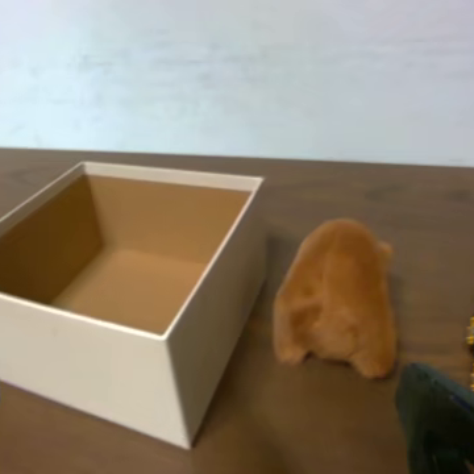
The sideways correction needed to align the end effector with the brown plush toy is 92 mm to the right.
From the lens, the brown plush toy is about 282 mm away.
